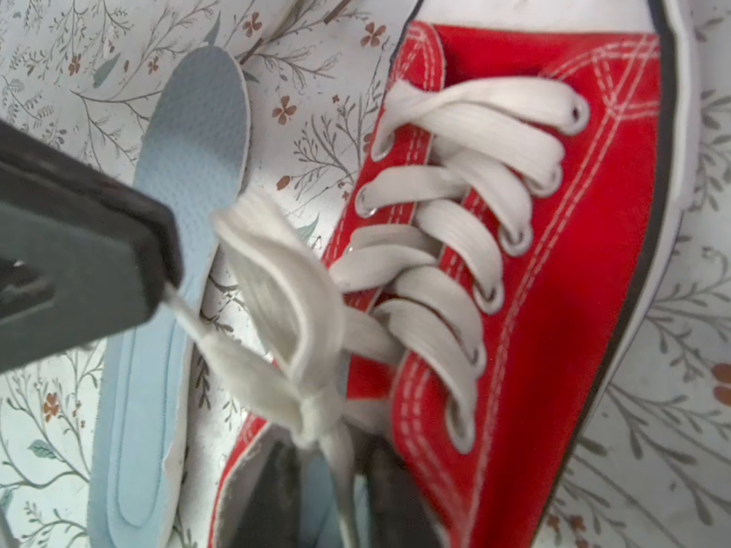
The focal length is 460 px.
**Question:** Tell me the gap between the fingertips and the light-blue insole at (193, 149). Give it in centimetres. Round it. Reply in plain English.
**Answer:** I estimate 19 centimetres.

**Question:** how should the end effector move to reach the red shoe at (498, 258), relative to itself
Give it in centimetres. Round it. Reply in plain English.
**Answer:** Approximately 4 centimetres to the right, 3 centimetres up and 3 centimetres forward.

